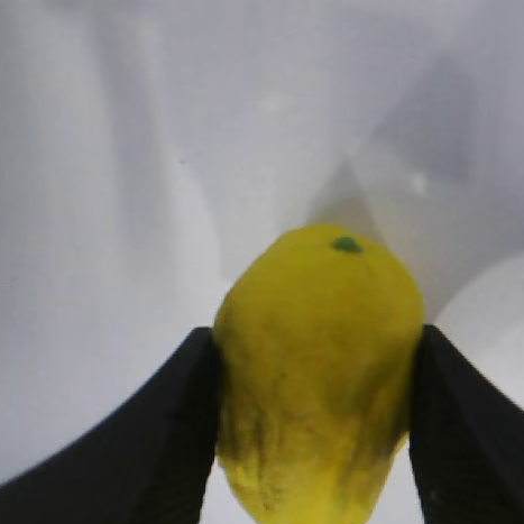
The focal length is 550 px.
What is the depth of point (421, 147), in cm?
12.4
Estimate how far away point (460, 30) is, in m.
0.11
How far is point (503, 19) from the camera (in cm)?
11.2
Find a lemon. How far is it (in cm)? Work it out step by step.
Position in the image: (319, 331)
Edge pixels: (225, 369), (408, 396)
Apparent size = √((408 - 225)² + (396 - 369)²) = 185 px
True size ≈ 3.6 cm
Depth = focal length × true size / apparent size = 550 × 3.6 / 185 = 10.7 cm
